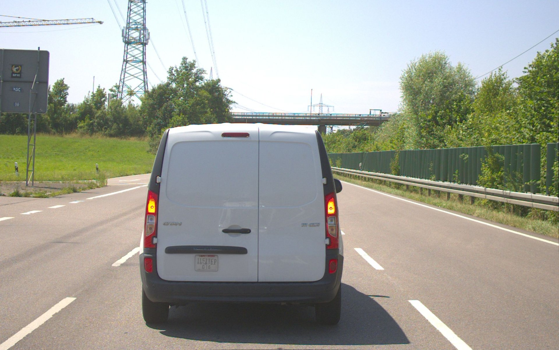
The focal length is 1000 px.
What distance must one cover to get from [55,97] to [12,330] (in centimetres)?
3279

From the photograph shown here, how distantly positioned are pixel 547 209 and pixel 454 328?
614 inches

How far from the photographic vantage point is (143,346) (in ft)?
26.6

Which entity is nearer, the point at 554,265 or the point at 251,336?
the point at 251,336

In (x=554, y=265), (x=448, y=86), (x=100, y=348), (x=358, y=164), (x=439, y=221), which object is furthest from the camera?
(x=358, y=164)

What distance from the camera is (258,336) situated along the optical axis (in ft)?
27.7

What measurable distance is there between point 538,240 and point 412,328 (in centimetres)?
1056

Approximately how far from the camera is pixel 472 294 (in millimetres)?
11174

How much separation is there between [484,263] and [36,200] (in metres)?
18.7

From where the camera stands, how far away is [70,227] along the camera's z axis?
20.0 metres

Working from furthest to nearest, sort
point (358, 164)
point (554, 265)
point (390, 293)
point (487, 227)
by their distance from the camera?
point (358, 164)
point (487, 227)
point (554, 265)
point (390, 293)

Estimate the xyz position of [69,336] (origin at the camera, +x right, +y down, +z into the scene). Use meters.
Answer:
(-1.75, 1.38, 8.41)

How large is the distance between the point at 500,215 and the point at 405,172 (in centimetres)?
2210

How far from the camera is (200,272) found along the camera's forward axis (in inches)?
324

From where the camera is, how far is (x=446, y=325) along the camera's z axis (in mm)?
9046

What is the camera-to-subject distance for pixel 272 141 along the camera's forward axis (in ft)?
27.2

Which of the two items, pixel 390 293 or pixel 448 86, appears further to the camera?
pixel 448 86

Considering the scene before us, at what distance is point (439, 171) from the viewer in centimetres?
3919

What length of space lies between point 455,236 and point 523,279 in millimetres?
6871

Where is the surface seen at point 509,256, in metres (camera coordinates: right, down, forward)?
(3.63, 1.32, 15.64)

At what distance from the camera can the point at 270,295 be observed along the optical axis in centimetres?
818

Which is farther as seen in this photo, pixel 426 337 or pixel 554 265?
pixel 554 265

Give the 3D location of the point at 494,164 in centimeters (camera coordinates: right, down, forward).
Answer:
(650, -22, 2984)
